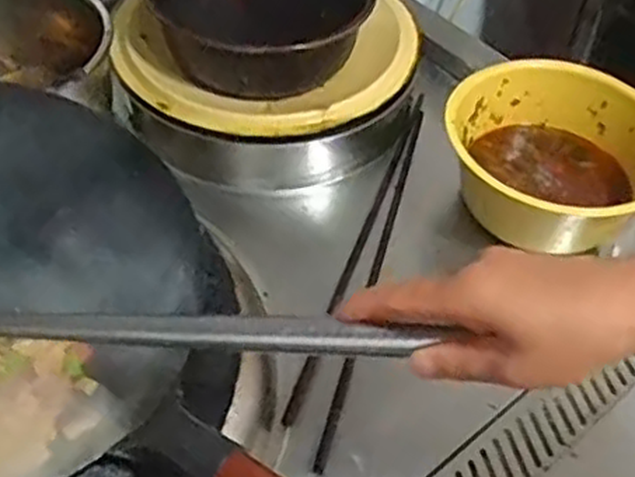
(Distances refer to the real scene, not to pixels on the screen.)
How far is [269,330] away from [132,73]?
1.515ft

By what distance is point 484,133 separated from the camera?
793 mm

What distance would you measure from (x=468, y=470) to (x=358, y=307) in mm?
279

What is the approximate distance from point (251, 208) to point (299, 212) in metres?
0.050

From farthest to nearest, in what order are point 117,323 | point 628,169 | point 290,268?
point 290,268 > point 628,169 > point 117,323

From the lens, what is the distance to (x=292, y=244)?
860 millimetres

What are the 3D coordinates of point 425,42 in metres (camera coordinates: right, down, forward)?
(0.122, -0.220, 0.910)

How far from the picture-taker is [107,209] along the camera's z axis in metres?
0.589

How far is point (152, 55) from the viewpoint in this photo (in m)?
0.825

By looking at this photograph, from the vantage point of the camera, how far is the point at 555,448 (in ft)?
2.023

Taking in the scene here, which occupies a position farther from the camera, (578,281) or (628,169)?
(628,169)

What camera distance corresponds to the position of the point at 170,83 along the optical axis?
31.23 inches

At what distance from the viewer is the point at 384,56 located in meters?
0.810

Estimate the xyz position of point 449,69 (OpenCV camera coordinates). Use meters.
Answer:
(0.150, -0.192, 0.918)

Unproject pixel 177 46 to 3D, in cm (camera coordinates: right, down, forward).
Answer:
(-14.2, -19.4, 83.2)

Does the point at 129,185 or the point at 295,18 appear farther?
the point at 295,18

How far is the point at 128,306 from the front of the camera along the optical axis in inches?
22.82

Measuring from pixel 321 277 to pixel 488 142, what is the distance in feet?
0.747

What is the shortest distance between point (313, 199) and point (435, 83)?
21.0 centimetres

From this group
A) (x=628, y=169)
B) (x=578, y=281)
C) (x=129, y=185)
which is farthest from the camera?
(x=628, y=169)

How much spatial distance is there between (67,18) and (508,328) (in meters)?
0.649

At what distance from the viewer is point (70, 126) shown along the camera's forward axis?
0.602 meters

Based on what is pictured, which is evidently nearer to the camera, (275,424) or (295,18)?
(275,424)
